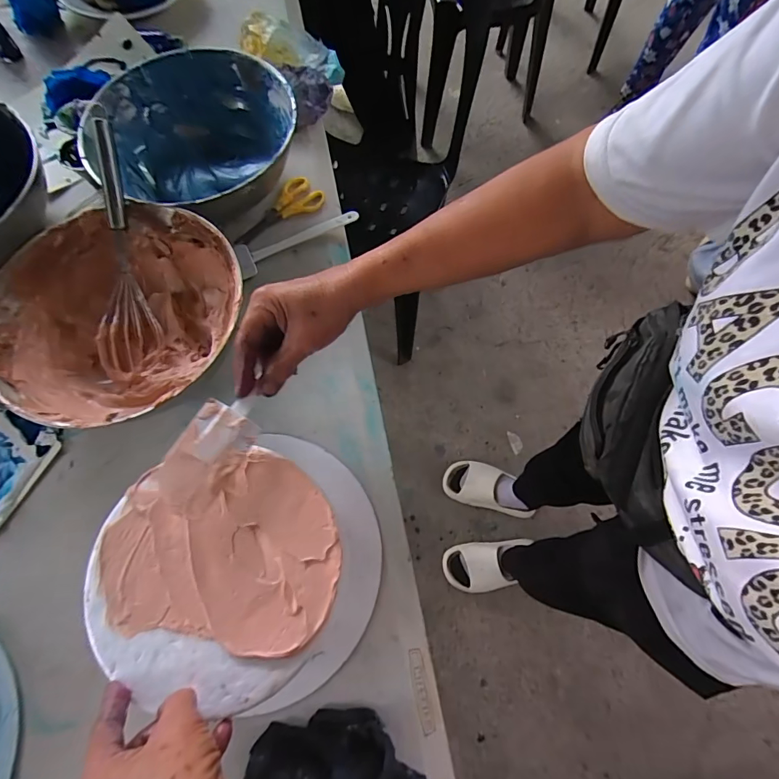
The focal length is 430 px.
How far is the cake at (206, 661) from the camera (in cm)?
37.2
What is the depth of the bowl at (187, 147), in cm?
53.2
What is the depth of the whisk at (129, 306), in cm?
45.1
